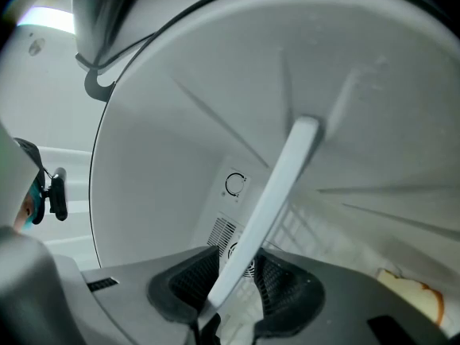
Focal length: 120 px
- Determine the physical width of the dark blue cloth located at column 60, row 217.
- This photo doesn't show any dark blue cloth.
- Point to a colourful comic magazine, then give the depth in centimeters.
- No colourful comic magazine in view, so I can't say.
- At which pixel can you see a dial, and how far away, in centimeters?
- column 234, row 183, 23.0 centimeters
